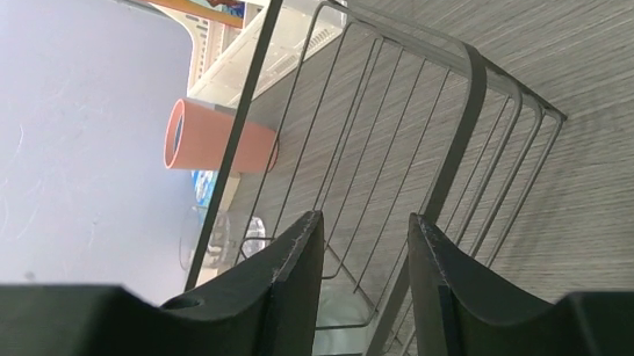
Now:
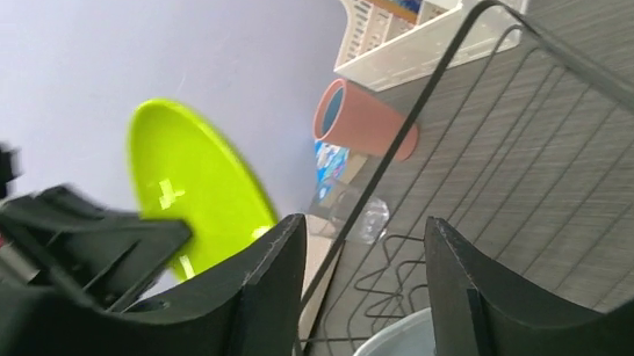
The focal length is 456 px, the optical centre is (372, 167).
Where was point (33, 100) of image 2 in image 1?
out of view
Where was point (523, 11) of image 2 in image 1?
out of view
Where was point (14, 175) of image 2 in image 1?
out of view
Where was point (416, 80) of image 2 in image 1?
[269, 88]
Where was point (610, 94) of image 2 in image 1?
[420, 54]
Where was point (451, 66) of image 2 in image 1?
[295, 66]
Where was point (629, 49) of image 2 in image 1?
[430, 8]
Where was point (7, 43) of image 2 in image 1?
out of view
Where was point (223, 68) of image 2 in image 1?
[70, 117]
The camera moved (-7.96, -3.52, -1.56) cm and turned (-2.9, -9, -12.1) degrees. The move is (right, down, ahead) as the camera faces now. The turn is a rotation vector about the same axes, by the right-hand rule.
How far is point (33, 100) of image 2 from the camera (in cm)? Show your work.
In image 1: out of view, so can't triangulate
Estimated depth: about 71.1 cm
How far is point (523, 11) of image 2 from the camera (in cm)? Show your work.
In image 1: out of view, so can't triangulate
Estimated depth: about 51.4 cm
